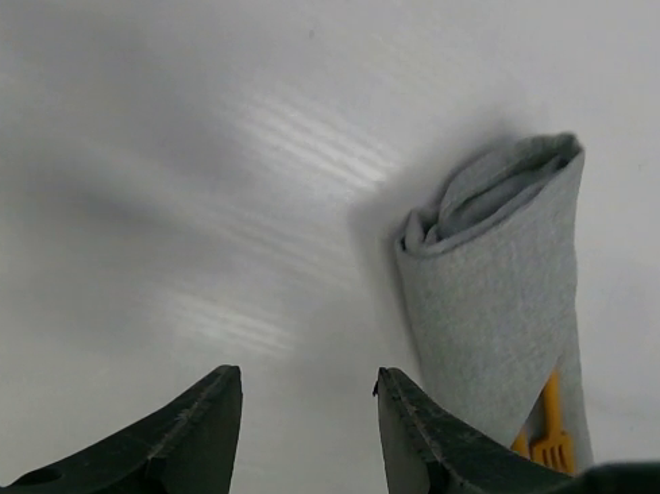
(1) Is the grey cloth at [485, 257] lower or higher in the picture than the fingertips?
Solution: Higher
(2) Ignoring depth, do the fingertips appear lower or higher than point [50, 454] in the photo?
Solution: Higher
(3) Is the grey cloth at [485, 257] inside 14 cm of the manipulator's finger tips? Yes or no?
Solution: Yes
